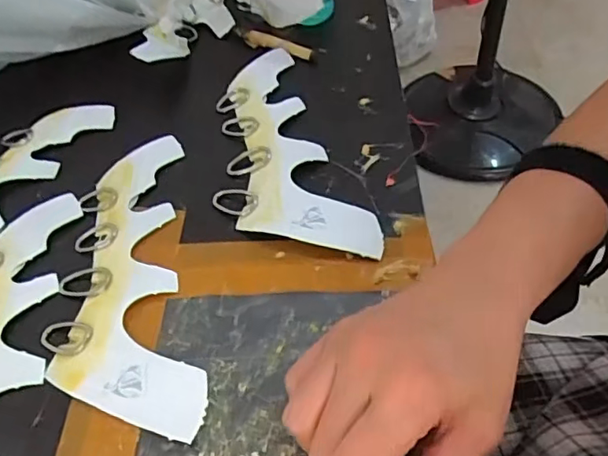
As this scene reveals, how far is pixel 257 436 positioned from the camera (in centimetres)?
28.5

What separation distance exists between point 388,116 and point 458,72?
1312mm

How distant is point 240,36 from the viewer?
510 millimetres

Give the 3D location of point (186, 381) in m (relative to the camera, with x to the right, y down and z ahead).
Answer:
(-0.063, 0.083, 0.303)

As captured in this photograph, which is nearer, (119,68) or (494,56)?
(119,68)

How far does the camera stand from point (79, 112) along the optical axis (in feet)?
1.484

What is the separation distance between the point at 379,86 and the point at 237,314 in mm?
230

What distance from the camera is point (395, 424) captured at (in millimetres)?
218

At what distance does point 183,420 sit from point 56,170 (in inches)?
9.12

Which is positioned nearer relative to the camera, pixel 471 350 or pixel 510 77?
pixel 471 350

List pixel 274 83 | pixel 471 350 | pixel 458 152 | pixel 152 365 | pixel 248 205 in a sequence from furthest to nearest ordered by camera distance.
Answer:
1. pixel 458 152
2. pixel 274 83
3. pixel 248 205
4. pixel 152 365
5. pixel 471 350

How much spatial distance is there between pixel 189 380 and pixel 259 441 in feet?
0.166

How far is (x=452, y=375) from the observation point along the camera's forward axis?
233 millimetres

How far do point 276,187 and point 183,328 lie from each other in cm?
11.4

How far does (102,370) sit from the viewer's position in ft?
1.016

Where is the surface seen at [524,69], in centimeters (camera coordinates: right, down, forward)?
(61.3, -44.1, 156.1)

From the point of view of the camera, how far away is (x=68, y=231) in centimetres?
38.2

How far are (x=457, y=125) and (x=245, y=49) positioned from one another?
99.0cm

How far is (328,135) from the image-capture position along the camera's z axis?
416 mm

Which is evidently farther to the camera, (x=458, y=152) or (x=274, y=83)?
(x=458, y=152)

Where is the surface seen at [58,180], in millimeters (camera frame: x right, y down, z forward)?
(-183, -36, 417)

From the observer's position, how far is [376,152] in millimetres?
406

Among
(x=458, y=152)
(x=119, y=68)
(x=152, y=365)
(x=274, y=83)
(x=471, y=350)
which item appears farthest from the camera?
(x=458, y=152)
